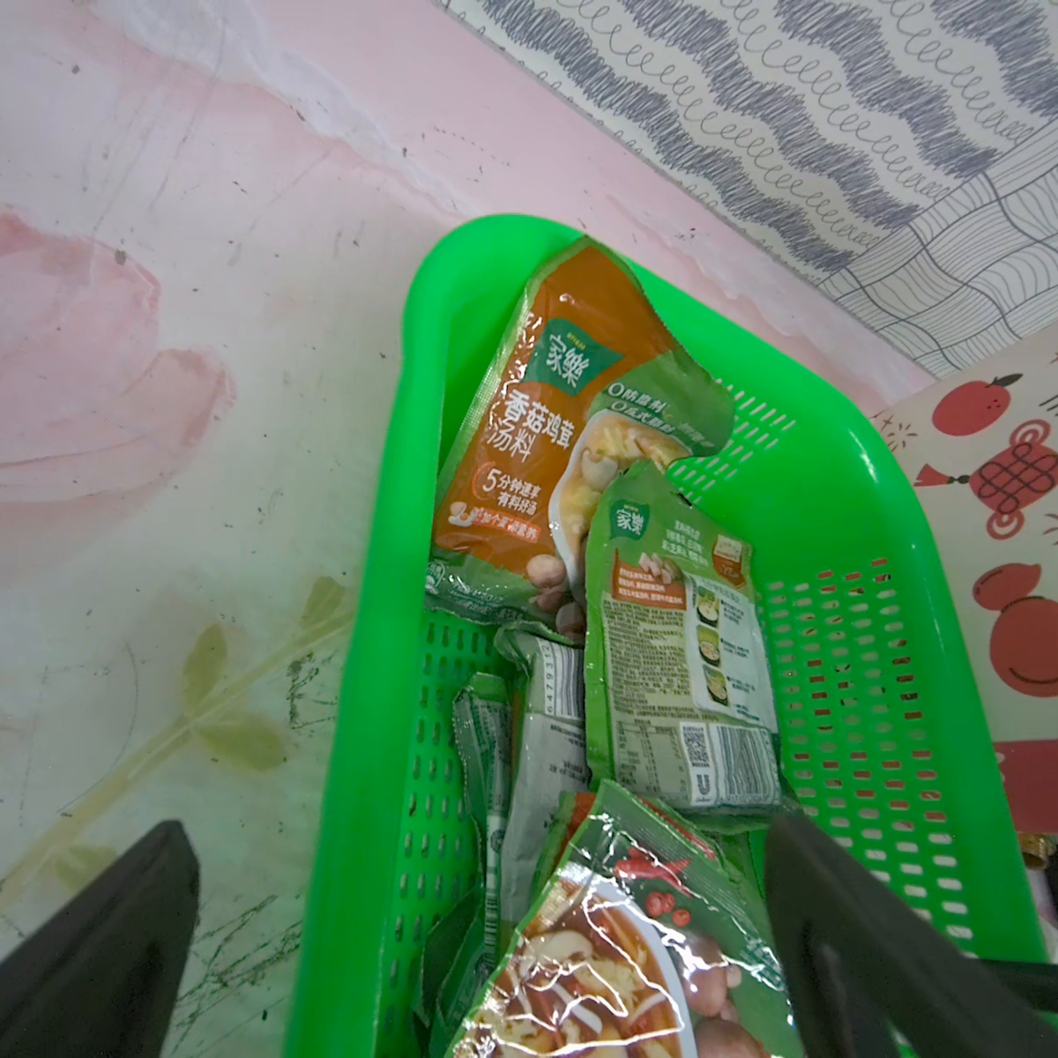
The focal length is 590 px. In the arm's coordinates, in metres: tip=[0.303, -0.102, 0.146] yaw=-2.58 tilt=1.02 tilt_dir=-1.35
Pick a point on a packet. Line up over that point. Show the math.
Packet: pixel (594, 398)
Where the gripper would land: (405, 847)
Error right in the picture ≈ 0.092 m
Error up in the picture ≈ 0.161 m
Picture right, in the arm's axes = (cos(yaw), sin(yaw)) = (cos(-2.58), sin(-2.58)) = (-0.846, -0.533)
Picture up, in the arm's axes = (-sin(yaw), cos(yaw)) = (0.533, -0.846)
Move = error right · picture right + error up · picture up = 0.092 · (-0.846, -0.533) + 0.161 · (0.533, -0.846) = (0.008, -0.185) m
New position = tip + move = (0.303, -0.102) + (0.008, -0.185) = (0.311, -0.287) m
Distance to move = √(0.008² + (-0.185)²) = 0.185 m
Lined up to begin with (within 0.02 m)? 0.185 ≥ 0.02, so no
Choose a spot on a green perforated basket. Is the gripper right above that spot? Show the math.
Green perforated basket: pixel (889, 762)
Where the gripper would land: (405, 847)
Error right in the picture ≈ 0.230 m
Error up in the picture ≈ 0.028 m
Picture right, in the arm's axes = (cos(yaw), sin(yaw)) = (cos(-2.58), sin(-2.58)) = (-0.846, -0.533)
Picture up, in the arm's axes = (-sin(yaw), cos(yaw)) = (0.533, -0.846)
Move = error right · picture right + error up · picture up = 0.230 · (-0.846, -0.533) + 0.028 · (0.533, -0.846) = (-0.180, -0.146) m
New position = tip + move = (0.303, -0.102) + (-0.180, -0.146) = (0.123, -0.248) m
Distance to move = √((-0.180)² + (-0.146)²) = 0.232 m
Lined up (within 0.02 m)? 0.232 ≥ 0.02, so no
